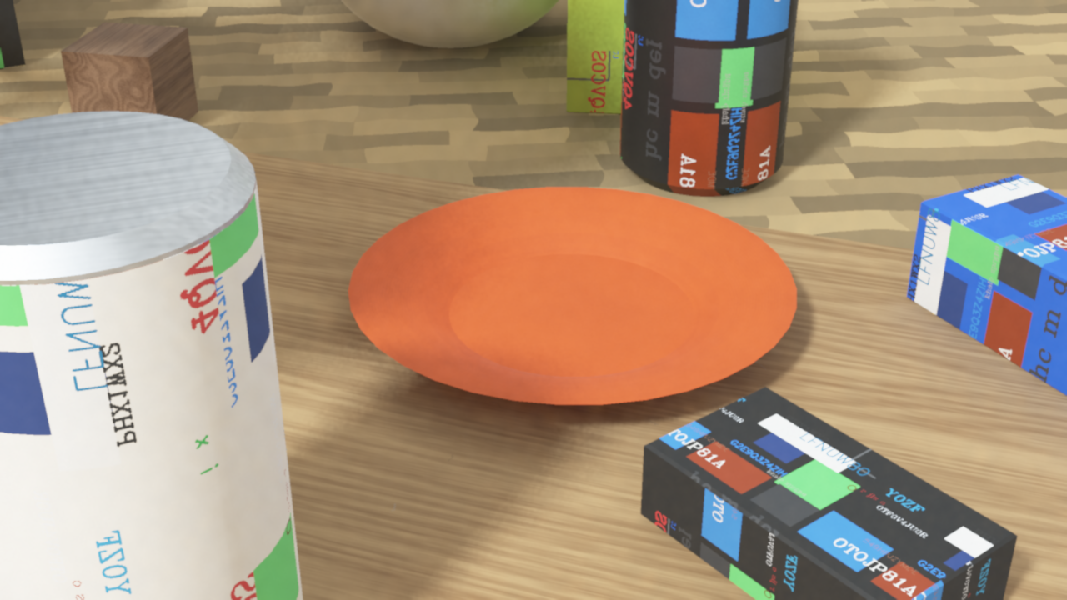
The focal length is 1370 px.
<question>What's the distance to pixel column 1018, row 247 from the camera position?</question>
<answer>about 40.5 centimeters</answer>
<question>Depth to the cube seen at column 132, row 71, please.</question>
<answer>about 54.9 centimeters</answer>
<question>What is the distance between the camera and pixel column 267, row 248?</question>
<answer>about 48.3 centimeters</answer>
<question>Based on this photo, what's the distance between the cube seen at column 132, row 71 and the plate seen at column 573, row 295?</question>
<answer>about 22.2 centimeters</answer>
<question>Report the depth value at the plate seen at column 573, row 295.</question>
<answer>about 44.5 centimeters</answer>
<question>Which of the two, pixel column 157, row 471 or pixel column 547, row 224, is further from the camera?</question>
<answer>pixel column 547, row 224</answer>
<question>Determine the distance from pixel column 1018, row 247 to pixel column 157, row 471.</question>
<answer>about 27.0 centimeters</answer>
